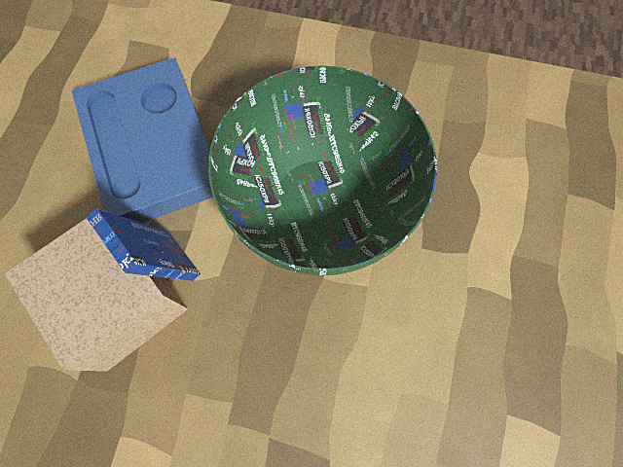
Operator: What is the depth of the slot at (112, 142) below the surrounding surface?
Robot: 0.7cm
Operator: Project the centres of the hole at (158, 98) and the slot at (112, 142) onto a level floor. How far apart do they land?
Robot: 5.2cm
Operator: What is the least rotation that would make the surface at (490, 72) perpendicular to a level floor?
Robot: 90 degrees
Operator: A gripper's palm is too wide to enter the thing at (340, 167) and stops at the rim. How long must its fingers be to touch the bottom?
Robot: 7.0cm
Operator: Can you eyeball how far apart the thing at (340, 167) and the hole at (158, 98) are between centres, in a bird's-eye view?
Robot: 15.6cm
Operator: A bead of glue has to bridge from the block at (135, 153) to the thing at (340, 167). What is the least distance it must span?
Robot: 1.8cm
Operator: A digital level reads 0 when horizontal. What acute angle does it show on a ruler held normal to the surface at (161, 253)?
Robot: 14 degrees
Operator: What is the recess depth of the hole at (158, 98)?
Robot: 0.8cm
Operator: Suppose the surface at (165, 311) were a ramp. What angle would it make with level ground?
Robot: 90 degrees
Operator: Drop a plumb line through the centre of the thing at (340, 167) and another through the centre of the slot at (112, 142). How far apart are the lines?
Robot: 16.8cm
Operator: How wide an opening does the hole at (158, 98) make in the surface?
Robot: 2.9cm
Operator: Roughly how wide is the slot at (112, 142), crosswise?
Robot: 2.3cm
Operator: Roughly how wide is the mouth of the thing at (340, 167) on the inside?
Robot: 14.2cm
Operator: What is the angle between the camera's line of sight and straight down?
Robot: 18 degrees
